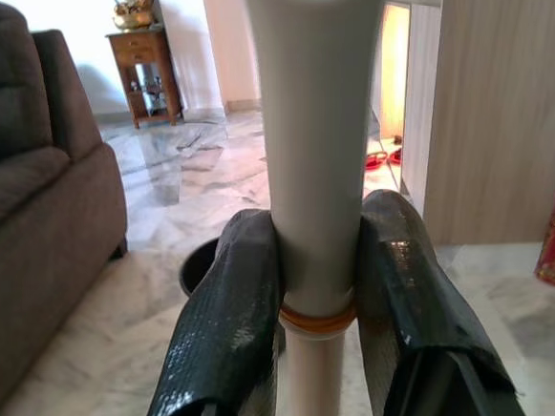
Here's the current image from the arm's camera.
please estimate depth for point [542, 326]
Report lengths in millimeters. Close to 981 mm.
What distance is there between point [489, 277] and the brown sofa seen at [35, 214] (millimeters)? Around 1263 mm, point to point.
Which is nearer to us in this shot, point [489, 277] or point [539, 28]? It looks like point [539, 28] is nearer.
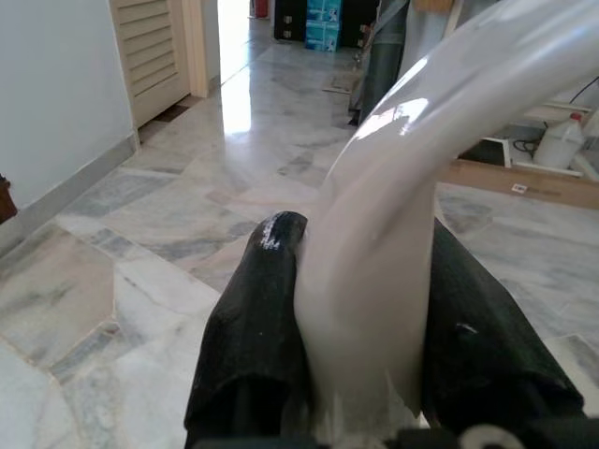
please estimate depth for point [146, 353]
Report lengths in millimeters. Close to 826 mm.
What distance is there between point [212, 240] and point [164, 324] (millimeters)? Around 310 mm, point to point.
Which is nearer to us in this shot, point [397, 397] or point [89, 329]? It looks like point [397, 397] is nearer.
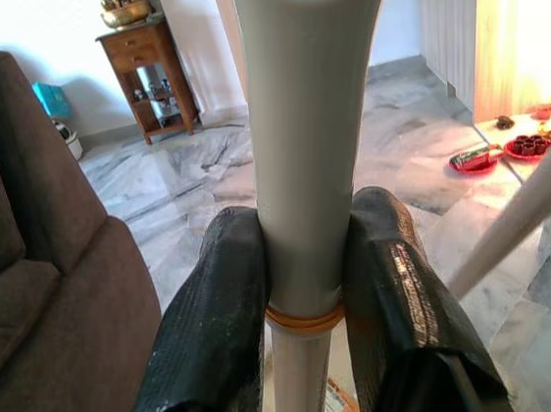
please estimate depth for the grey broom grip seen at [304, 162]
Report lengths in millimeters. Close to 73 mm.
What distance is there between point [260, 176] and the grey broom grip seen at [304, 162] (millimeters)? Around 12 mm, point to point.
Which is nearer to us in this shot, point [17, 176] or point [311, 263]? It looks like point [311, 263] is nearer.
